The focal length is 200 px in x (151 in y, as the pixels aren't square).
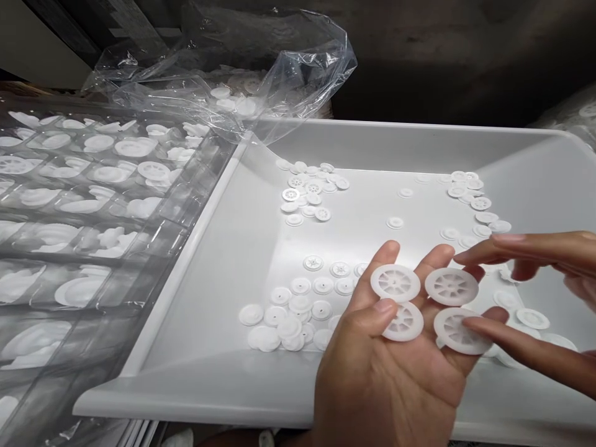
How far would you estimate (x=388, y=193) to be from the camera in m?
0.322

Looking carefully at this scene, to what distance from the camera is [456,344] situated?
9.6cm

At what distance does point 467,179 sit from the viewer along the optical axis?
1.053 feet

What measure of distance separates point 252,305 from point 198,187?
0.192m

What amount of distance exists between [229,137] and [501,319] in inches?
13.53

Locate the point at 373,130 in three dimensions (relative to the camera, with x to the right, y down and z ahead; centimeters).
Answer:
(11.5, -18.5, 28.7)

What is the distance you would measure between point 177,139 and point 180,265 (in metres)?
0.216

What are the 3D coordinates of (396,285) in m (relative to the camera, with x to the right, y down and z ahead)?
(0.059, 0.049, 0.113)

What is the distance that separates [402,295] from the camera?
0.360ft

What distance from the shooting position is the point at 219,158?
0.903 ft

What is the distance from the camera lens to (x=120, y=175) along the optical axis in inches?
9.37

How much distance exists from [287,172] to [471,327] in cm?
34.3

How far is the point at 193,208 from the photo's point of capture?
236 mm

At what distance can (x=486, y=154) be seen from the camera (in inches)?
11.24

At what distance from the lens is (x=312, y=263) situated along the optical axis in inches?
10.34

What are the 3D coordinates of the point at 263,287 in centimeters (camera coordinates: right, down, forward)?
(-4.0, 10.3, 24.7)
